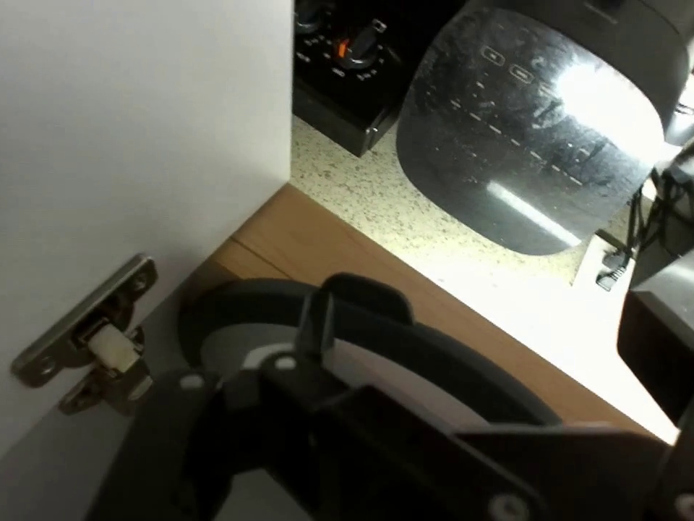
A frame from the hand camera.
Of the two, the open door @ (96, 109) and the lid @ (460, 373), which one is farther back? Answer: the lid
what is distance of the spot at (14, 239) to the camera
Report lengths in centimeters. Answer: 16.0 centimeters
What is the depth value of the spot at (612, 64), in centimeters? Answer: 45.5 centimeters
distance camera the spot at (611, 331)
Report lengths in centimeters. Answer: 67.9 centimeters
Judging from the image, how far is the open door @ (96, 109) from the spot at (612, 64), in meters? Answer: 0.446 meters
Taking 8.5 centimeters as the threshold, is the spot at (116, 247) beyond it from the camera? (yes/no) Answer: yes
